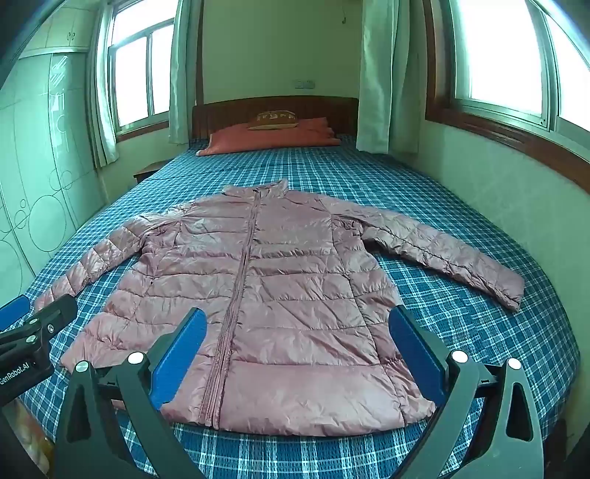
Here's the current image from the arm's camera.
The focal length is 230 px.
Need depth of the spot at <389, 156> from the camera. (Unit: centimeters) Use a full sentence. The depth at the spot at <389, 156> is 126.7 centimeters.
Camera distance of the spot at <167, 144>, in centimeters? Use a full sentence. Relative to the camera, the spot at <167, 144> sits at a depth of 179.7 centimeters.
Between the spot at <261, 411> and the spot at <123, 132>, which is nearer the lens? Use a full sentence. Of the spot at <123, 132> and the spot at <261, 411>, the shallower in depth is the spot at <261, 411>.
